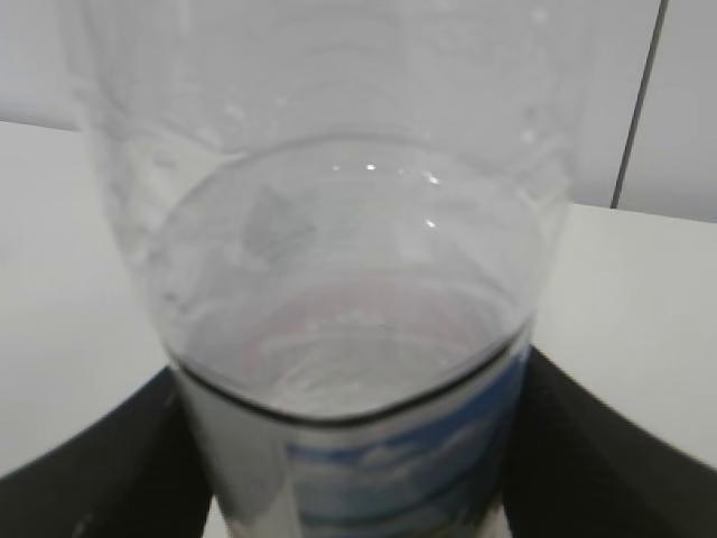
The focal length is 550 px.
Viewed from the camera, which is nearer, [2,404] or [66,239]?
[2,404]

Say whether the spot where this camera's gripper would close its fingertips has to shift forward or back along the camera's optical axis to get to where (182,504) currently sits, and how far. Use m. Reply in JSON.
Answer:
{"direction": "back", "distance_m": 0.031}

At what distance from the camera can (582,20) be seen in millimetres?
311

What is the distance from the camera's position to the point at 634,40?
305 mm

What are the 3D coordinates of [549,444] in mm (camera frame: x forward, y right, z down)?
(85, 29, 30)

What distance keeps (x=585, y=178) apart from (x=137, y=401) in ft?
1.081

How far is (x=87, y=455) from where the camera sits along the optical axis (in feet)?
0.242

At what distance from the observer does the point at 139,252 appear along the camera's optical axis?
29.3 centimetres

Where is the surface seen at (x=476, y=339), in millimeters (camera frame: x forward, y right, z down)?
(240, 50, 39)

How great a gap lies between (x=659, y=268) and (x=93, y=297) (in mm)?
272

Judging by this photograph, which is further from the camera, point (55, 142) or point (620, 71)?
point (55, 142)

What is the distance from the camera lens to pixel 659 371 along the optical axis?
21.1 centimetres

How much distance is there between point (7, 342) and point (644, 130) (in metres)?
0.350

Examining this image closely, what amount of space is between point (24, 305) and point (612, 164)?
334 mm

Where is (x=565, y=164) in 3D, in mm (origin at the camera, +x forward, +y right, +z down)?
(356, 132, -54)

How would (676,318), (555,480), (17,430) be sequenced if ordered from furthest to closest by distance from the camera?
(676,318)
(17,430)
(555,480)

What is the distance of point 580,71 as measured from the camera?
325mm

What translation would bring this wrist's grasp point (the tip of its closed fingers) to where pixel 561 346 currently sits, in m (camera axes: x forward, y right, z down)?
(0.103, 0.083, 0.014)

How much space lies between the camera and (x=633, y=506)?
0.202 ft

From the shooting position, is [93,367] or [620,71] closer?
[93,367]

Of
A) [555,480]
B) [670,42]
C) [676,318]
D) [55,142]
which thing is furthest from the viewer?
[55,142]

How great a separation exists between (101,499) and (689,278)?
0.885ft

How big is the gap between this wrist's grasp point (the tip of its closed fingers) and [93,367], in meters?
0.147

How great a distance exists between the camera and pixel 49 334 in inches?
9.43

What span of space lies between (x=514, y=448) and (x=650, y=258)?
8.40 inches

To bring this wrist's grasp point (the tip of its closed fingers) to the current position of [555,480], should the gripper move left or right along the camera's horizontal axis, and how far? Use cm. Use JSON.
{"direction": "right", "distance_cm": 3.0}

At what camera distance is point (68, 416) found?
19.7cm
